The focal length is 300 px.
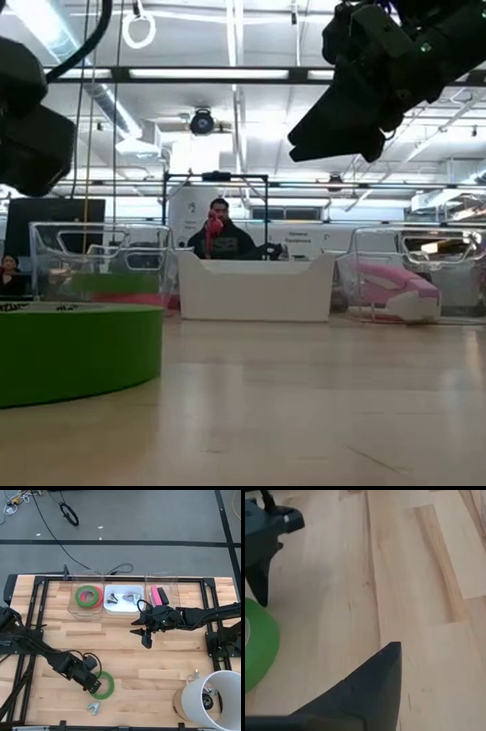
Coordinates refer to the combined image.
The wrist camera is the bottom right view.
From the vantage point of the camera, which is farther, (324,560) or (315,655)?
(324,560)

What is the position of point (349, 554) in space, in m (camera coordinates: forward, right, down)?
(0.394, -0.019, -0.072)

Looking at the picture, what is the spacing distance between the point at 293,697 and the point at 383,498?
304mm

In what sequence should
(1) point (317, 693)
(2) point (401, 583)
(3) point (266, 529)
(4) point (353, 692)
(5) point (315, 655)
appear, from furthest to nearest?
(2) point (401, 583)
(5) point (315, 655)
(1) point (317, 693)
(3) point (266, 529)
(4) point (353, 692)

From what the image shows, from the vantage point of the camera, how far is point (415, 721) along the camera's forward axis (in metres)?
0.254

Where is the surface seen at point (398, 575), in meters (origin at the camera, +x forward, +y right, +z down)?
(0.352, 0.040, -0.041)

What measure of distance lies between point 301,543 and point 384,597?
160 mm

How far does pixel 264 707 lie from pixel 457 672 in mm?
181

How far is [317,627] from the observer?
0.338 m

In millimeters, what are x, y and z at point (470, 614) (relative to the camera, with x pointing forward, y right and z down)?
(298, 108, 4)

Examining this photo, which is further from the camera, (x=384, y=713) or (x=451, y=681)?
(x=451, y=681)

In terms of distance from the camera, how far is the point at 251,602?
1.145ft

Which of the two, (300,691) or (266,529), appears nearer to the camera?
(266,529)

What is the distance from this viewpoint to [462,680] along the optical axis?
262 mm

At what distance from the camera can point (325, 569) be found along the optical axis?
1.273 ft

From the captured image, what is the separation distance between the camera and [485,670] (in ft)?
0.857

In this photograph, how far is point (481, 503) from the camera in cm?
39.3

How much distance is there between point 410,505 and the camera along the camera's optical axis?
1.392 ft

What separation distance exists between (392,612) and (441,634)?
59 mm

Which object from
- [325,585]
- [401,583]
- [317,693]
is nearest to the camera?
[317,693]

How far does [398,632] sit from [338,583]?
0.105 meters

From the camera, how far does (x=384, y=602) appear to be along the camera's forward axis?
0.335 meters

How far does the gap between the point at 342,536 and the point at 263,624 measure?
0.163 m
